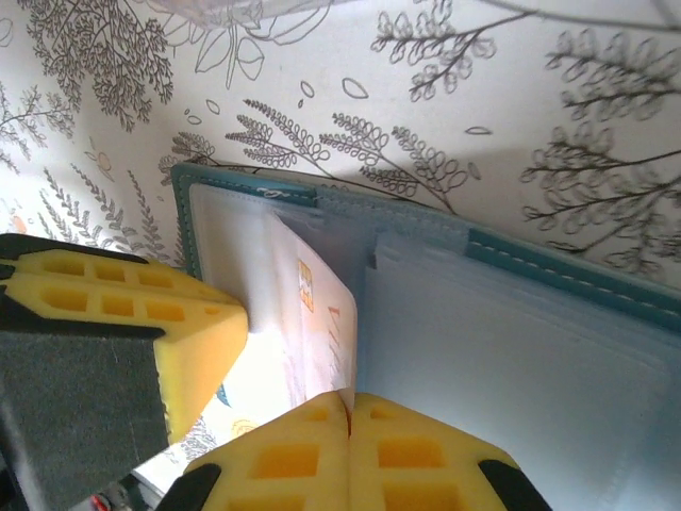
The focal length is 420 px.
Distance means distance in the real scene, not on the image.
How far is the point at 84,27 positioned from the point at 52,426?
0.12m

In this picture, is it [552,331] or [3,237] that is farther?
[3,237]

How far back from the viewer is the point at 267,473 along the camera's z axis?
6.8 centimetres

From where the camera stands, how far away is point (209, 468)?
6.1 centimetres

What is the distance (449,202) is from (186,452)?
0.23 m

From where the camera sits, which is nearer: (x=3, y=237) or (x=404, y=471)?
(x=404, y=471)

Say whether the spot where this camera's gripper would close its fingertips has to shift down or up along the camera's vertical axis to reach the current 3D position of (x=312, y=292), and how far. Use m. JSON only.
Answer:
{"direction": "up", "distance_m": 0.026}

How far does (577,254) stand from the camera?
8.1 centimetres

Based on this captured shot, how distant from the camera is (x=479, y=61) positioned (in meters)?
0.08

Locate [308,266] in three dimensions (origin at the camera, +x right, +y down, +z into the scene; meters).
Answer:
(-0.009, 0.003, 0.111)

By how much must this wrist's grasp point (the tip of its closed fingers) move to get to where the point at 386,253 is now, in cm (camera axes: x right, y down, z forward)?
(0.9, -3.6, 0.9)

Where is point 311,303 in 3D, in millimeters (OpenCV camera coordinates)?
(-9, 13, 114)

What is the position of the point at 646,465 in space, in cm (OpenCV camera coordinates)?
(6.4, 4.4, 8.6)

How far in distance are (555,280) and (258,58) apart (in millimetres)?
86

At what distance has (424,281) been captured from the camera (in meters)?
0.10

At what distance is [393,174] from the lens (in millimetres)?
96

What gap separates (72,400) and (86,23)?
119mm

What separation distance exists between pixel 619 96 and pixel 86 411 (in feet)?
0.41

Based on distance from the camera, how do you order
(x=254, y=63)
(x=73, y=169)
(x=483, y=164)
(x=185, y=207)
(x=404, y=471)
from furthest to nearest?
1. (x=73, y=169)
2. (x=185, y=207)
3. (x=254, y=63)
4. (x=483, y=164)
5. (x=404, y=471)

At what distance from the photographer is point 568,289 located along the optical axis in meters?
0.08

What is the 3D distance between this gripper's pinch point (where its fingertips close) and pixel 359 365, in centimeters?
3.0

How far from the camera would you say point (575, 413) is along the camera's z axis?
0.09m

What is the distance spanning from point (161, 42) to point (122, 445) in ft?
0.37

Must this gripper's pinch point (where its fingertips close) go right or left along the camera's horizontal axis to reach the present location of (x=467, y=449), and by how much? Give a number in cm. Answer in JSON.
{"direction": "right", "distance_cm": 1.9}

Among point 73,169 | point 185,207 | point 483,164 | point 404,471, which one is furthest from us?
point 73,169

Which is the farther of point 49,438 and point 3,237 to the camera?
point 3,237

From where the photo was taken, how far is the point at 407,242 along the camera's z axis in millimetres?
97
